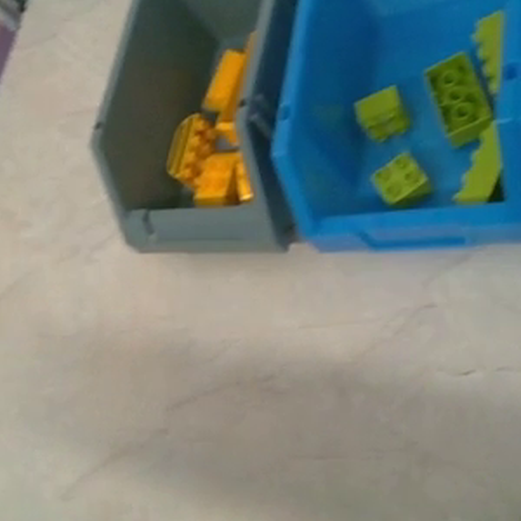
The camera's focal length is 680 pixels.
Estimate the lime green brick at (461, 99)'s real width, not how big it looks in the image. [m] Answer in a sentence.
The lime green brick at (461, 99) is roughly 0.033 meters across.
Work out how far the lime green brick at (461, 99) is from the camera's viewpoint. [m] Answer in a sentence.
The distance from the camera to the lime green brick at (461, 99) is 0.483 meters.
